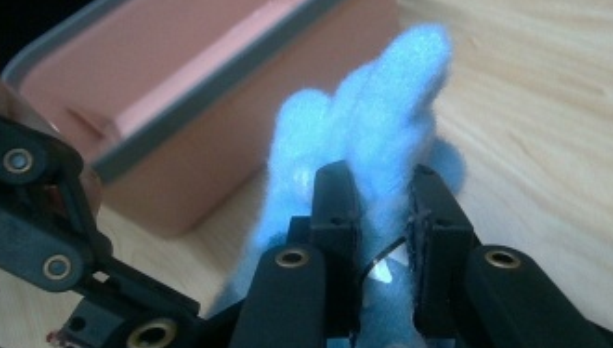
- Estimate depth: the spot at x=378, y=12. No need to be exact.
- It's about 279 millimetres away.
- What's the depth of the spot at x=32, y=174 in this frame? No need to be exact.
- About 83 millimetres.
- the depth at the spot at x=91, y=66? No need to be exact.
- 358 millimetres or so.
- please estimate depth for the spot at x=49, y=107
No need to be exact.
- Close to 343 millimetres.
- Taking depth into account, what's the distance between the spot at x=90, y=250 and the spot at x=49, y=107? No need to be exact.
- ~315 millimetres
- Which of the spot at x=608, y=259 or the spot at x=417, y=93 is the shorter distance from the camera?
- Going with the spot at x=417, y=93.
